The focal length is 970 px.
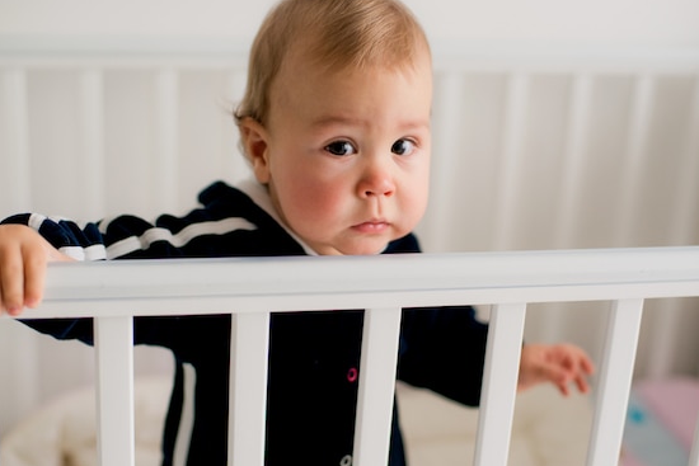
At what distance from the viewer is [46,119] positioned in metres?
1.34

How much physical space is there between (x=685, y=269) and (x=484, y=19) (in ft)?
2.78

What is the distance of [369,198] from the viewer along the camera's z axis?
2.41 feet

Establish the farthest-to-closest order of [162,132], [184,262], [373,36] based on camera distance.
[162,132], [373,36], [184,262]

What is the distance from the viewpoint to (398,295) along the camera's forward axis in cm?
62

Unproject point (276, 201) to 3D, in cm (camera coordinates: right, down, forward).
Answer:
(-6, -3, 83)

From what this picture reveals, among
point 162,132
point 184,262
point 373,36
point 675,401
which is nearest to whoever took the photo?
point 184,262

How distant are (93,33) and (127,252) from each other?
66cm

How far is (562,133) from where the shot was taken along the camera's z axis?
61.1 inches

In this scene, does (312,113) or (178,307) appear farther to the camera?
(312,113)

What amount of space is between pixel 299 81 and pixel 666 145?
994 mm

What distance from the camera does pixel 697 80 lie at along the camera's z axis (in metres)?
1.51

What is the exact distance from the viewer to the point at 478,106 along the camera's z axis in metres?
1.50

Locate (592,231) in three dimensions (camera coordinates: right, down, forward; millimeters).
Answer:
(401, -2, 1601)

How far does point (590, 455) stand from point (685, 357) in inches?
43.3

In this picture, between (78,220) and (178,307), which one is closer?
(178,307)

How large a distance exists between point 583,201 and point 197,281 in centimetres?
111

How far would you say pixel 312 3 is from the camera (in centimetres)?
76

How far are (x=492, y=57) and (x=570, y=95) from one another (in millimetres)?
267

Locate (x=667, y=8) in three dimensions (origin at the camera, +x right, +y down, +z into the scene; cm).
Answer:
(50, -35, 151)

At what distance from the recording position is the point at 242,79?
1292 mm

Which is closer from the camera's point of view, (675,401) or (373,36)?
(373,36)

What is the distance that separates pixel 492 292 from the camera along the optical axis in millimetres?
632
